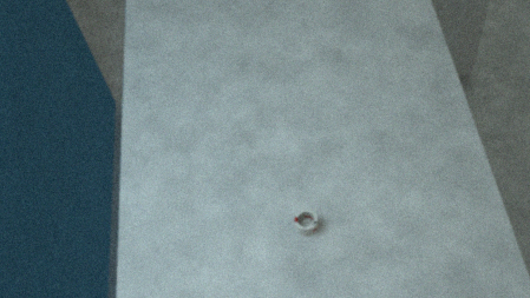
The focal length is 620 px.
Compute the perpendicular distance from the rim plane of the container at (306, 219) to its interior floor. about 1.9 cm
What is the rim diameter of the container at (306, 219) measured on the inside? about 2.3 cm
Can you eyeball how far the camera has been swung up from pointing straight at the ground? about 37 deg
